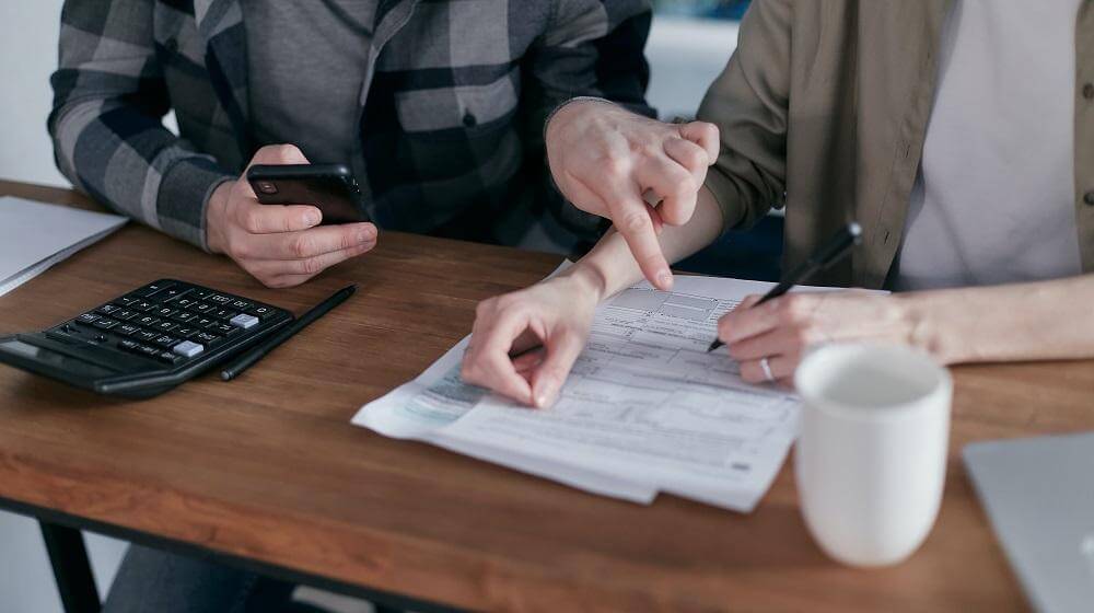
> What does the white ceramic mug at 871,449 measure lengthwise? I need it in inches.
My estimate is 4.4 in.
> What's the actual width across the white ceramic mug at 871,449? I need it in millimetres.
About 75 mm.
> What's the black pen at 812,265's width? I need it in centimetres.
Looks like 0.9 cm.
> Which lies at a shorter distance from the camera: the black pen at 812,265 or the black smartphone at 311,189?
The black pen is nearer.
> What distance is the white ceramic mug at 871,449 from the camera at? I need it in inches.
Roughly 32.0 in from the viewpoint.
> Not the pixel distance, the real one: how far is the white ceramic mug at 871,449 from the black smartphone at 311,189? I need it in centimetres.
roughly 51.3 cm
